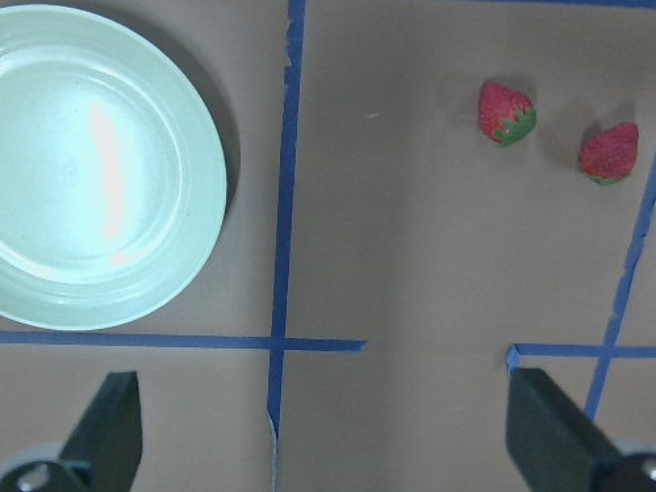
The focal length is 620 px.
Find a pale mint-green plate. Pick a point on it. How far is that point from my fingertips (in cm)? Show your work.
Where the fingertips would meet: pixel (322, 384), depth ~ 15.9 cm
Pale mint-green plate: pixel (55, 161), depth ~ 37.9 cm
Forward = object depth - fingertip depth = 37.9 - 15.9 = 22.0 cm
Right of the fingertips ~ -14.9 cm
Down from the fingertips ~ -8.4 cm
Straight-line distance = sqrt(forward**2 + right**2 + down**2) = sqrt(22.0**2 + (-14.9)**2 + (-8.4)**2) = 27.9 cm
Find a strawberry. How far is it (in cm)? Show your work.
Position in the image: (506, 111)
Edge pixels: (507, 88), (507, 145)
Span in pixels = 145 - 88 = 57 px
True span ~ 3.3 cm
Depth = focal length * true span / span in pixels = 620 * 3.3 / 57 = 35.9 cm
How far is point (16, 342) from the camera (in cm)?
43.1
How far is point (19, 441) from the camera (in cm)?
46.3
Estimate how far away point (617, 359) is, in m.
0.448
